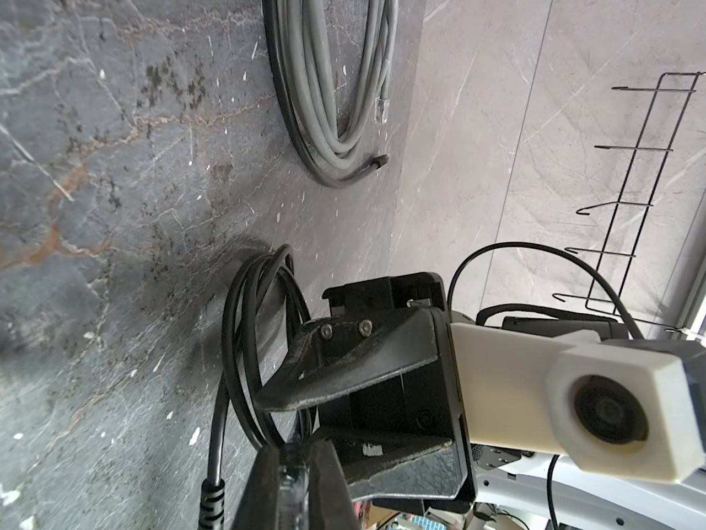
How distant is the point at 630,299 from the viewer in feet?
2.26

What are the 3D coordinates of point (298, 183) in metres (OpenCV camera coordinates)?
(-0.035, -0.048, 0.229)

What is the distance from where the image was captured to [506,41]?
633 millimetres

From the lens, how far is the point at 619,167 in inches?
25.20

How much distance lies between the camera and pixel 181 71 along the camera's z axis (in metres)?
0.11

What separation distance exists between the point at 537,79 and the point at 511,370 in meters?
0.61

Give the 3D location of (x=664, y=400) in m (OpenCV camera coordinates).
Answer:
(0.084, 0.035, 0.119)

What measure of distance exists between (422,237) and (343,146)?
20.67 inches

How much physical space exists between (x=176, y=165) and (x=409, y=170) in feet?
2.08

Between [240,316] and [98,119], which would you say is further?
[240,316]

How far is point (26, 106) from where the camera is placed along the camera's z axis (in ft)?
0.23

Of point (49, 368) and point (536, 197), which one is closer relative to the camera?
point (49, 368)

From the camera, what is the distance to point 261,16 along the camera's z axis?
0.505 ft

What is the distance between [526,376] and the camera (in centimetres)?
16.1

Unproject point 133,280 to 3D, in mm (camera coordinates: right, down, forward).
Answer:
(-71, 5, 110)

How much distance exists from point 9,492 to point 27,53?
99mm

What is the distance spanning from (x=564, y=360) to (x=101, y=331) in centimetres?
14.9

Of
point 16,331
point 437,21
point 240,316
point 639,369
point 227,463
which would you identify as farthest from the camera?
point 437,21

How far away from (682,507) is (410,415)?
313mm

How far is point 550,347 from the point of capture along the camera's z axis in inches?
5.96

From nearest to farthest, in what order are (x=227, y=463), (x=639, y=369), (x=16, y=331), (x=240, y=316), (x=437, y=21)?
(x=16, y=331)
(x=639, y=369)
(x=240, y=316)
(x=227, y=463)
(x=437, y=21)

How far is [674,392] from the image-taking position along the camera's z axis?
12.1cm

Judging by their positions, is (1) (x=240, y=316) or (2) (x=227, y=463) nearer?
(1) (x=240, y=316)
